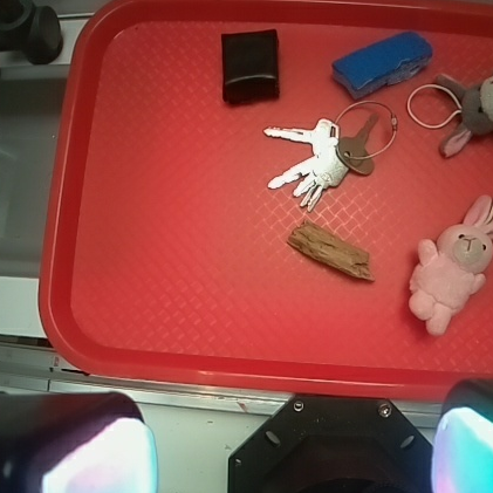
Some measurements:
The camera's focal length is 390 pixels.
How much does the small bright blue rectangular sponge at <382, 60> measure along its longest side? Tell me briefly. About 7 centimetres, I think.
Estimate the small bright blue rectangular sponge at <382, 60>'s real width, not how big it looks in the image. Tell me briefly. Around 3 centimetres, I'd say.
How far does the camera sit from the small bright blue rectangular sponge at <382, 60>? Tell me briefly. Roughly 28 centimetres.
